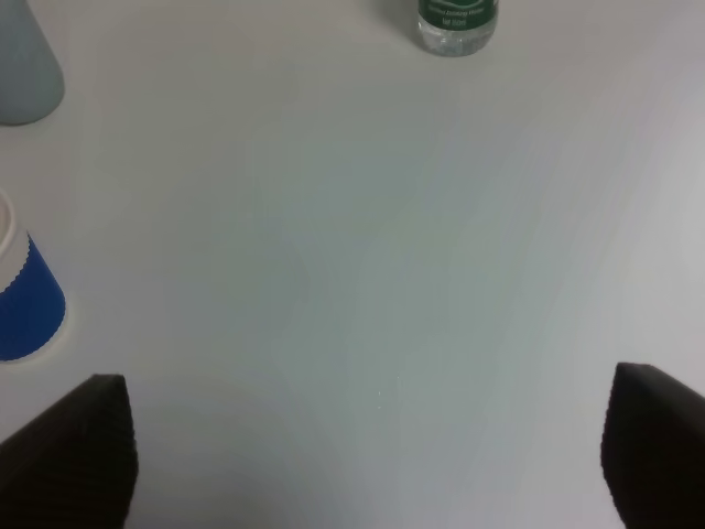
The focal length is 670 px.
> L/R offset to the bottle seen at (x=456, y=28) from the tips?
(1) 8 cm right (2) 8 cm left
1
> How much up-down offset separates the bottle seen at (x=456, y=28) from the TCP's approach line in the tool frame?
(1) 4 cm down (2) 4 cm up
2
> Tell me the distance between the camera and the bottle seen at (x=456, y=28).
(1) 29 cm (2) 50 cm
2
